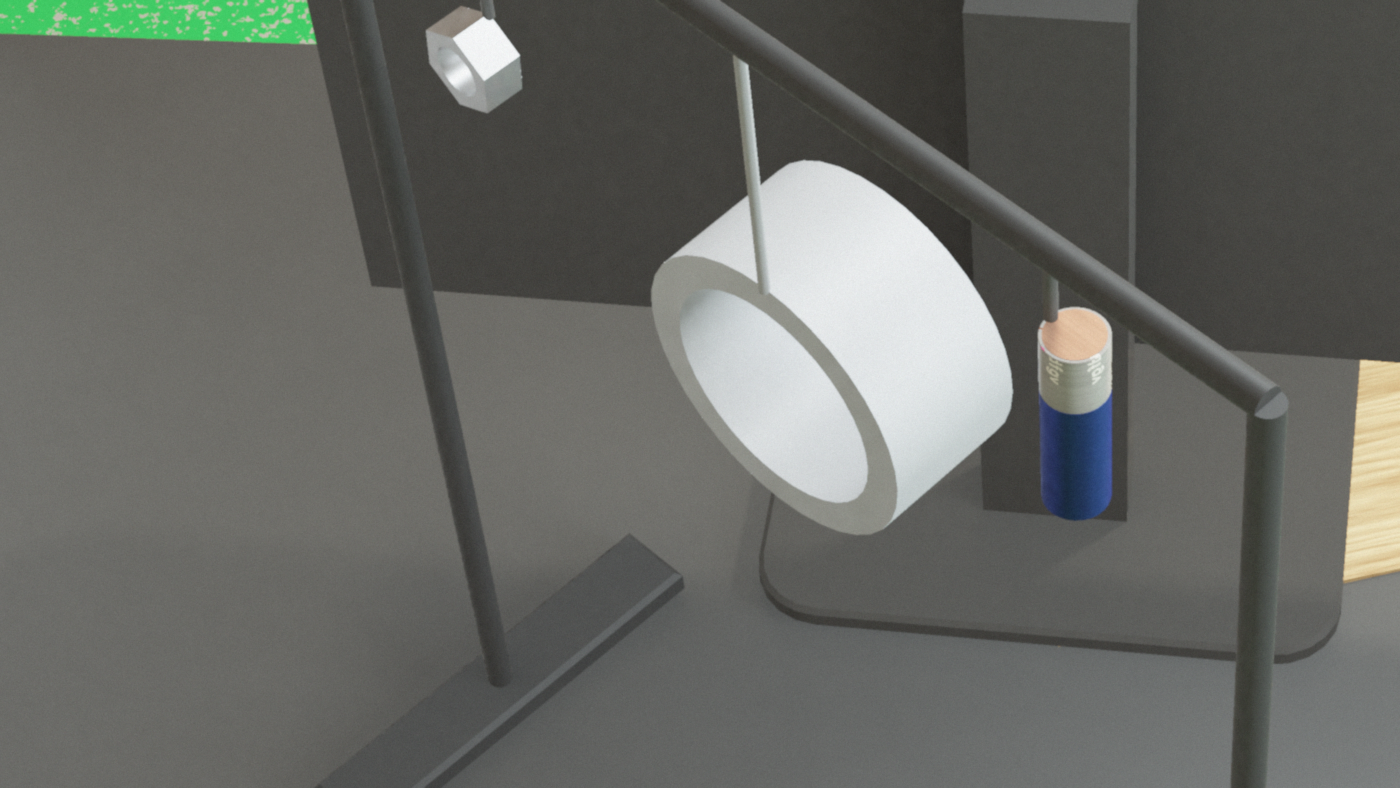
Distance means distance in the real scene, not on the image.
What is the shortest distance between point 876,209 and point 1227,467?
1.399ft

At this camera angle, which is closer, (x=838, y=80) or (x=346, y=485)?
(x=838, y=80)

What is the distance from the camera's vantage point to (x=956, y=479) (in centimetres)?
149.1

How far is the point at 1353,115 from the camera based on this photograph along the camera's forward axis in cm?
131.7

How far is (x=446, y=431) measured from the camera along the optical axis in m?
1.328

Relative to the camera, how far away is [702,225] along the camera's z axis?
141.9 centimetres

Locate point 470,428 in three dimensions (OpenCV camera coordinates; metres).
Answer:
(-0.091, 0.014, 1.542)

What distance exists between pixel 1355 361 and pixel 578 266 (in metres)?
0.310

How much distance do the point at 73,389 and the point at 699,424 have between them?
257mm

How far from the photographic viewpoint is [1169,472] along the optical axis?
148.5 cm

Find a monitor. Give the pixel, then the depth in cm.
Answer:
(1071, 126), 130.6 cm

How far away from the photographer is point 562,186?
1414 millimetres

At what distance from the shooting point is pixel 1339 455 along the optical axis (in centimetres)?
148.3

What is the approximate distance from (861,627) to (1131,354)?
0.148 m

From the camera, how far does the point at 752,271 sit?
3.553 feet

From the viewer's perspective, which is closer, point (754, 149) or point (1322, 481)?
point (754, 149)

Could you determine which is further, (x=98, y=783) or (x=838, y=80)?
(x=98, y=783)

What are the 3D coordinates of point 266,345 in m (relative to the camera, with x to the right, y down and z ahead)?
(-0.177, -0.020, 1.578)
